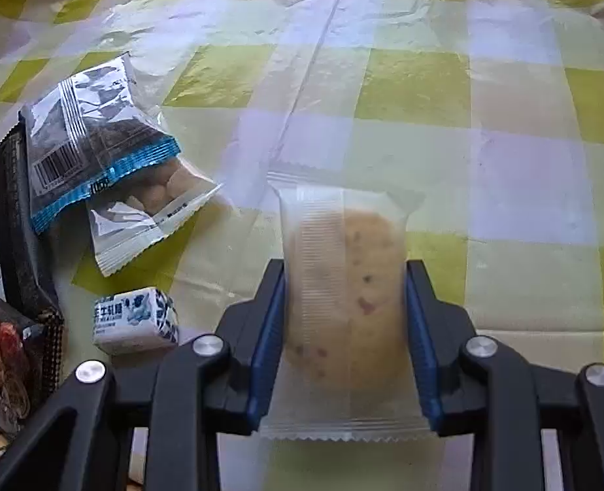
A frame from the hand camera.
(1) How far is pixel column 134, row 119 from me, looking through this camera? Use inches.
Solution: 6.7 inches.
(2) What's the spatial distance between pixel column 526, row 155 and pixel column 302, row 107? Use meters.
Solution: 0.110 meters.
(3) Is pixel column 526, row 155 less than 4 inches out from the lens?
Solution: No.
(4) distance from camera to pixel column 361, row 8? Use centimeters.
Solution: 22.0 centimeters.
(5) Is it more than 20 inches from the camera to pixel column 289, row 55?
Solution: No.
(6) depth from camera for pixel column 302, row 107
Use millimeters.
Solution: 191 millimeters.
